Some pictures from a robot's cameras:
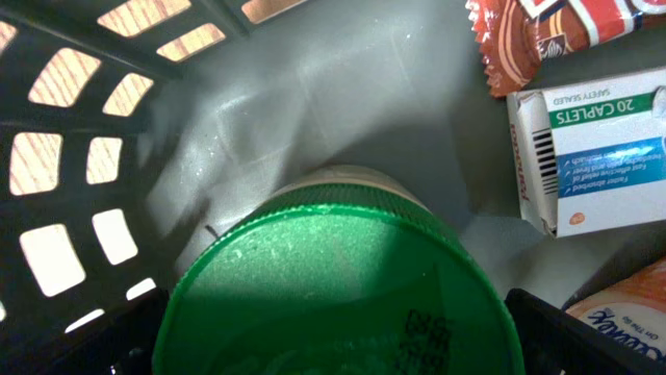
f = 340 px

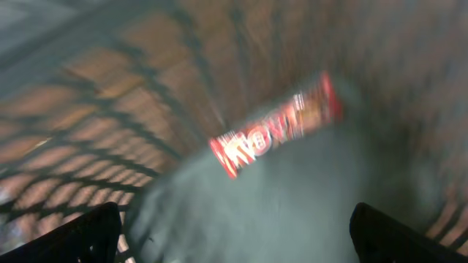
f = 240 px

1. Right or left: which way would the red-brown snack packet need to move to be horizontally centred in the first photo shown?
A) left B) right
A
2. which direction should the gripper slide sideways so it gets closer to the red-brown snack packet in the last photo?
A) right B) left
A
